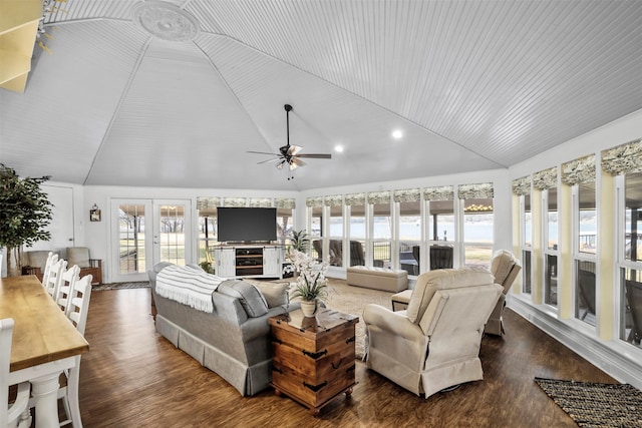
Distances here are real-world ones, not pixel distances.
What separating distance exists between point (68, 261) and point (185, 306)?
16.9 ft

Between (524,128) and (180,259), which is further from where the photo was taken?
(180,259)

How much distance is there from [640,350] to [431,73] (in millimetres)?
3269

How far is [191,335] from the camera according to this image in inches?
132

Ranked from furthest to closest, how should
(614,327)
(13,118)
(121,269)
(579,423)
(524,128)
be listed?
(121,269) > (13,118) > (524,128) > (614,327) > (579,423)

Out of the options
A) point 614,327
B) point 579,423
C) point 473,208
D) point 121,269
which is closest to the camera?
point 579,423

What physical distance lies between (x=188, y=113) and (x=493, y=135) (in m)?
4.98

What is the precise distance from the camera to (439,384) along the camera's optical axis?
2.65m

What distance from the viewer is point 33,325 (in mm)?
1794

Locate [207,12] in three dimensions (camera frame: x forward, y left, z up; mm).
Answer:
(3238, 1193, 2113)

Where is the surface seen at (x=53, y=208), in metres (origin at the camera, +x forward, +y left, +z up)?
(6.51, 5.63, 0.11)

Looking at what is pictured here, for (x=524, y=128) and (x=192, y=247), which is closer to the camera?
(x=524, y=128)

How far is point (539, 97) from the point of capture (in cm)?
311

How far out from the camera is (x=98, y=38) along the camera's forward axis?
358cm

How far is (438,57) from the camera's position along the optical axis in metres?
2.93

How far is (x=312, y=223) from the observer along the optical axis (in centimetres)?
886

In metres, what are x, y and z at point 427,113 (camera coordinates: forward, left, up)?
(4.26, -1.47, 1.38)

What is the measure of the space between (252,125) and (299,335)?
4715mm

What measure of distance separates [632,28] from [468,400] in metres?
2.98

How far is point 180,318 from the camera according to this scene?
136 inches

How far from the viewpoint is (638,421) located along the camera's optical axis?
2281mm

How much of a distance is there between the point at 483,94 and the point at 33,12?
377 cm

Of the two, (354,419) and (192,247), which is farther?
(192,247)
